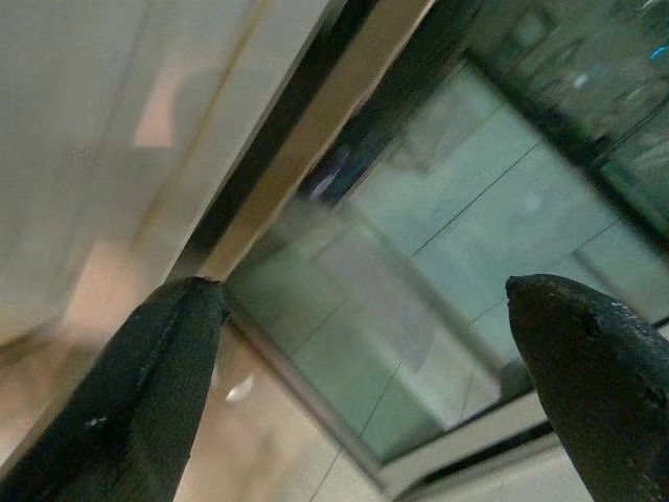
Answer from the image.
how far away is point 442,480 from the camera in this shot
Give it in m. 0.87
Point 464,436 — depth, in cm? 85
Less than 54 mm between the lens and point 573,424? no
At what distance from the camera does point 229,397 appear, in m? 0.91
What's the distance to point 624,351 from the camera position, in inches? 3
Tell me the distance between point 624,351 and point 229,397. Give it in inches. 37
